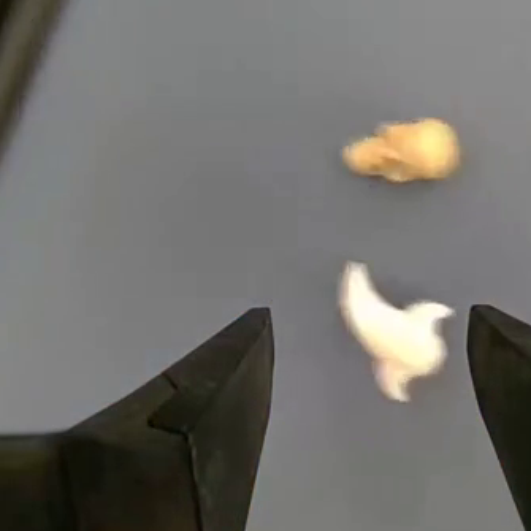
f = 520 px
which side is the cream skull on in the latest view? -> right
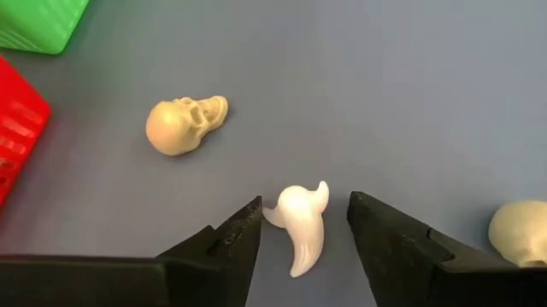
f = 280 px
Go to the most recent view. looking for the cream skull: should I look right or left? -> left
